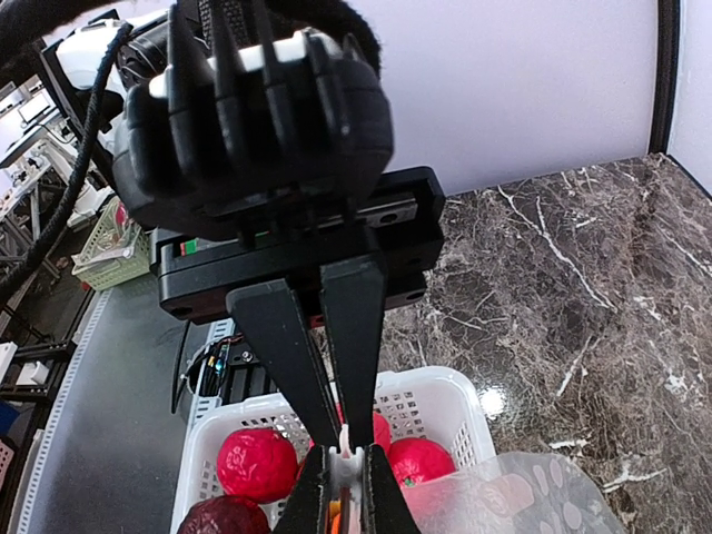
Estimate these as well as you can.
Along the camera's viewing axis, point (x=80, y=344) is 0.653 metres out.
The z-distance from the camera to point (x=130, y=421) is 0.484 metres.
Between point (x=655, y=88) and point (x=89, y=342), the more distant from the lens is point (x=89, y=342).
